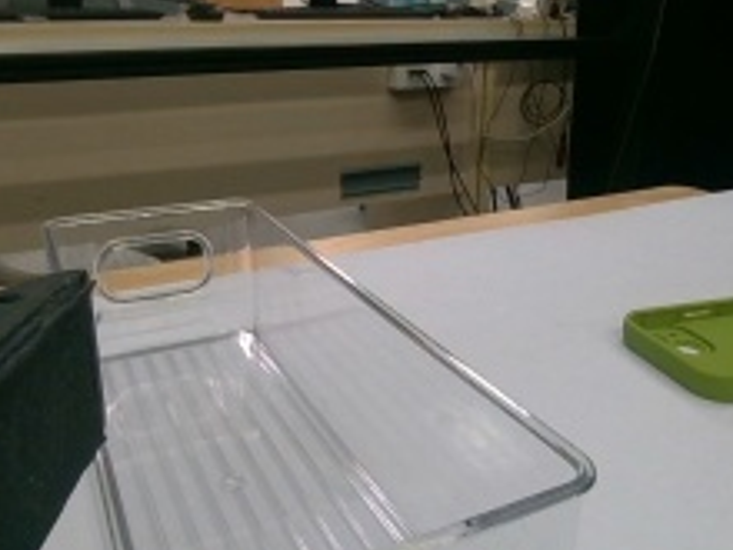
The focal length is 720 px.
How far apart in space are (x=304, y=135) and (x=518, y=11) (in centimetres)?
66.8

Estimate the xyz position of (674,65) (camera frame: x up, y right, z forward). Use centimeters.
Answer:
(42.7, 62.5, 145.3)

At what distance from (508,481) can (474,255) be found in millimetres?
327

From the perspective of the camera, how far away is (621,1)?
1.477m

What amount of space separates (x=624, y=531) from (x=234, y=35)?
1333 mm

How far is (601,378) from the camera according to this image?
35.0 centimetres

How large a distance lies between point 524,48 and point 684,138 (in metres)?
0.396

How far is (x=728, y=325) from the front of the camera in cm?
39.5

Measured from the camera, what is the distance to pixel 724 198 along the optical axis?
2.098ft

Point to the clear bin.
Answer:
[318,438]

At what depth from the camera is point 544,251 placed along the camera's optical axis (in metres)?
0.512

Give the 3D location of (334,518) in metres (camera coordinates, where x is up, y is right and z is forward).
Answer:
(-0.084, -0.011, 0.253)

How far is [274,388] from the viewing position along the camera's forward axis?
33.4cm

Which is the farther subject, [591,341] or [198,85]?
[198,85]

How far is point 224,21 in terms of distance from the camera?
4.898 feet

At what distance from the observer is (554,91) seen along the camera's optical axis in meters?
1.817

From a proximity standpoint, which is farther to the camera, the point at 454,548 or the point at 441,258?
the point at 441,258

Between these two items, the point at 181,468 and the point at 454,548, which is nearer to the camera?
the point at 454,548
